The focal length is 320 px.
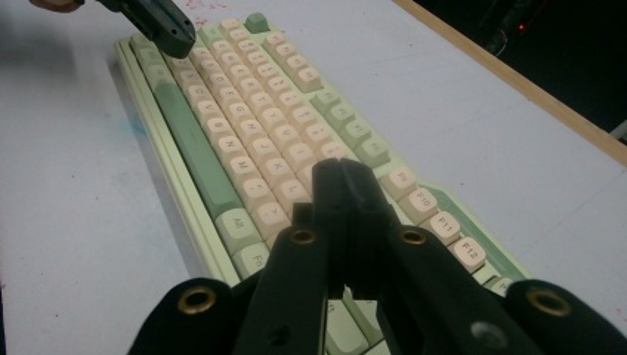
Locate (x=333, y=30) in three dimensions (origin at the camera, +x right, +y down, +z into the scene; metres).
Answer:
(0.026, -0.183, 0.398)

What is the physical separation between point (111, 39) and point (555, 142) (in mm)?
452

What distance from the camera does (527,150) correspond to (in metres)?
0.316

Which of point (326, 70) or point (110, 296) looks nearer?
point (110, 296)

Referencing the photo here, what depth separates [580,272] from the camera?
0.231m

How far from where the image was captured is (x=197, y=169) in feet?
0.611

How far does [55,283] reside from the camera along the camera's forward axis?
15.9 centimetres

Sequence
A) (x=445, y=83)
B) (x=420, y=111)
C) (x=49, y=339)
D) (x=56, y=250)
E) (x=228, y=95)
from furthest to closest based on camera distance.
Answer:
(x=445, y=83) → (x=420, y=111) → (x=228, y=95) → (x=56, y=250) → (x=49, y=339)

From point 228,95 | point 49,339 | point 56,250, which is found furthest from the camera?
point 228,95

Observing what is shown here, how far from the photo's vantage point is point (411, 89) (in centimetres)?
34.7

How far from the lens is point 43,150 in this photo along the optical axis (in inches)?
8.14

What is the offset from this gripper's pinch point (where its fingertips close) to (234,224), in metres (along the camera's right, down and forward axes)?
(-0.050, 0.018, 0.055)

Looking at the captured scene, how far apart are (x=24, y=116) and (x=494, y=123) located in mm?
408

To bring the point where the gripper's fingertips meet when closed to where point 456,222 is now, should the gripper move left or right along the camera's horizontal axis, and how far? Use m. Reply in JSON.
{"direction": "right", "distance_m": 0.073}

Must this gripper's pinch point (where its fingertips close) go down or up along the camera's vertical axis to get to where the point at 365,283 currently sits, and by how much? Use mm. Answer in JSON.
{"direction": "down", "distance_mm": 20}

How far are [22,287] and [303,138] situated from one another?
6.65 inches

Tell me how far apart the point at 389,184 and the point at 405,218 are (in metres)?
0.023

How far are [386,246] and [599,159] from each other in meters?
0.383

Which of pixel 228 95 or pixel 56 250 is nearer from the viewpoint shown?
pixel 56 250

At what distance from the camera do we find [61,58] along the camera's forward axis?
0.875 ft

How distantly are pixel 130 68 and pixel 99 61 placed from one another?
0.057 metres

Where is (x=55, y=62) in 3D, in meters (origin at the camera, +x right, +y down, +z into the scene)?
(-0.211, -0.094, 0.262)

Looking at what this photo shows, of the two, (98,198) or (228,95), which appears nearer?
(98,198)

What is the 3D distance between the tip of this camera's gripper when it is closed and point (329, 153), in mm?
98

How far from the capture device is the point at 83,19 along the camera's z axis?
0.308m

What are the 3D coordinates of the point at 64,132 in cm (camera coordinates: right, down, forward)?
(-17.1, -3.1, 21.9)

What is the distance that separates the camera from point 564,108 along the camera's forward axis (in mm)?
423
